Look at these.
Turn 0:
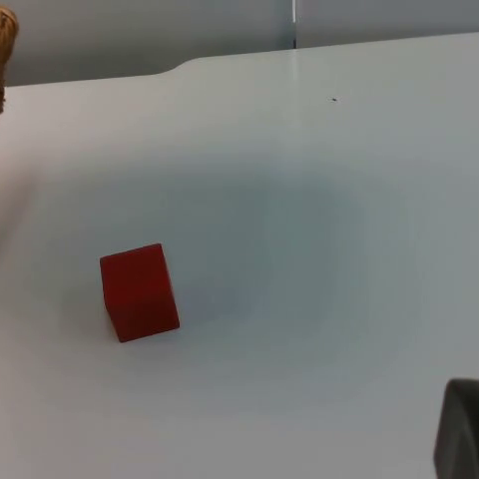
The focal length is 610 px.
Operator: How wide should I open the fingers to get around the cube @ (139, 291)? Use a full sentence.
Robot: A gripper closing on the cube @ (139, 291) needs an opening of about 49 millimeters.
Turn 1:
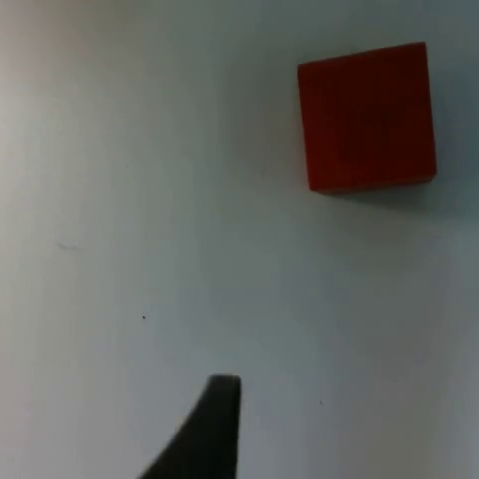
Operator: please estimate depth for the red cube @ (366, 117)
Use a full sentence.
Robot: The range from the camera to the red cube @ (366, 117) is 233 millimeters.
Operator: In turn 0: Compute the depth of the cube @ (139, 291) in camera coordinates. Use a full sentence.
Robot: The cube @ (139, 291) is at a depth of 445 millimeters.
